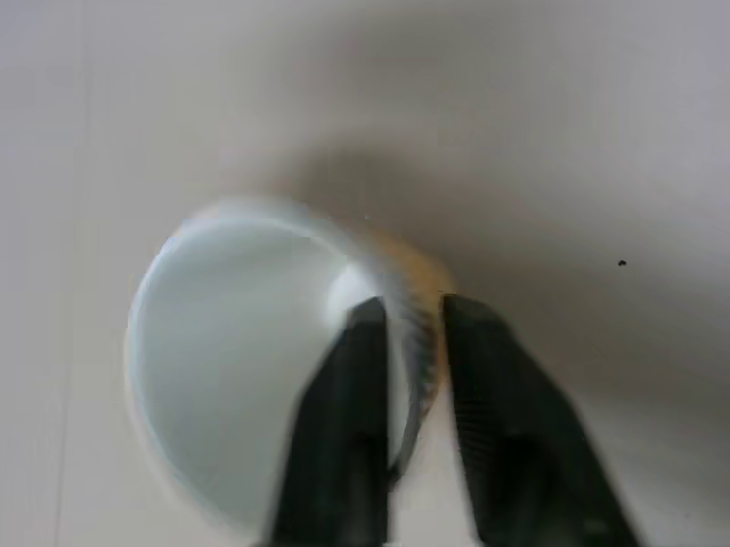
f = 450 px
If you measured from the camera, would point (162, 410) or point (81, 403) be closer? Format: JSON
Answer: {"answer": "point (162, 410)"}
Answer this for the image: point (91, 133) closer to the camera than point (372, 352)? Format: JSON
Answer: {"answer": false}
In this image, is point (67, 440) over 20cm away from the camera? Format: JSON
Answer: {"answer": true}
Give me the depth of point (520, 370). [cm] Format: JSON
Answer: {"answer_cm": 7.1}
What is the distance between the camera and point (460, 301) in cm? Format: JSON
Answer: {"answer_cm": 8.8}
